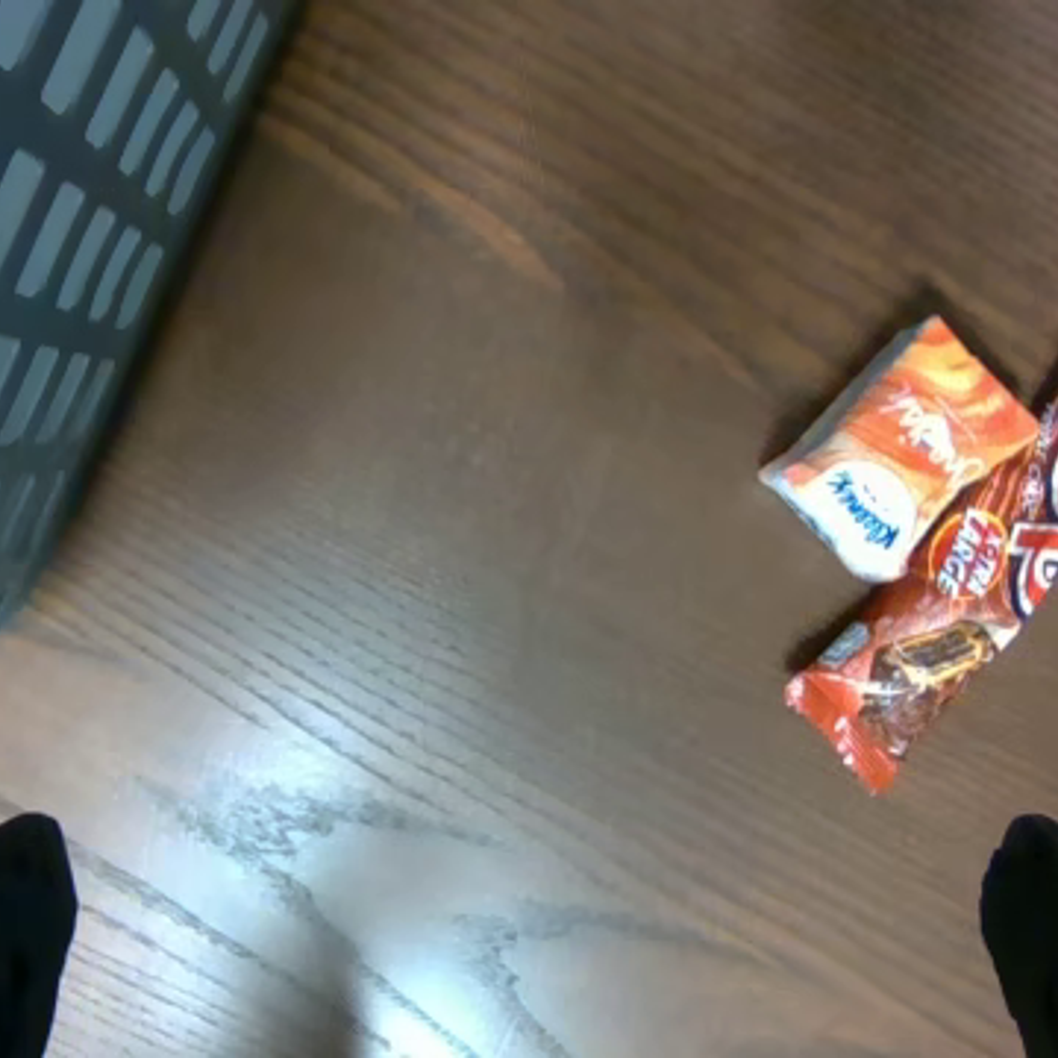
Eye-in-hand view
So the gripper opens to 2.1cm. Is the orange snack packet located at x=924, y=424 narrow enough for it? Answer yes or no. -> No
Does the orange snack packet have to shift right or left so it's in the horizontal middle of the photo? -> Left
